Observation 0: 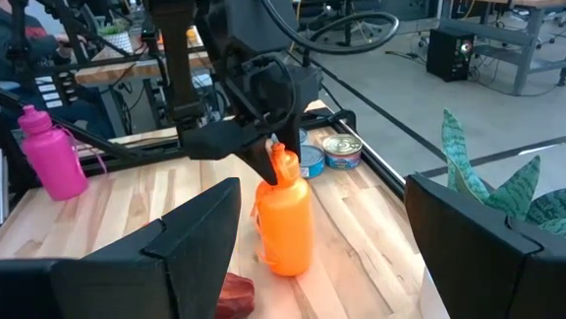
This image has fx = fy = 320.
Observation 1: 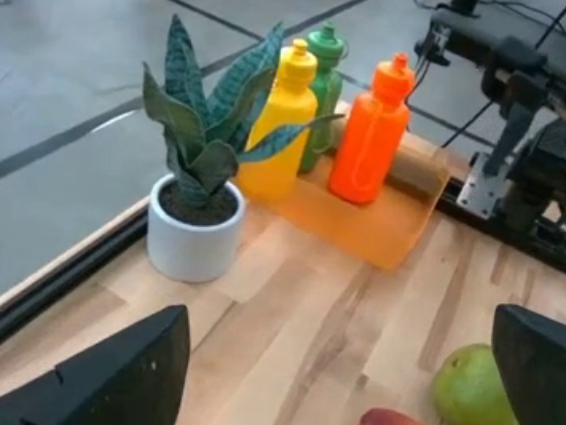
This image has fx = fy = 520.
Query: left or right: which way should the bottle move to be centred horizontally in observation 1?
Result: left
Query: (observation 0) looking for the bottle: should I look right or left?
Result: left
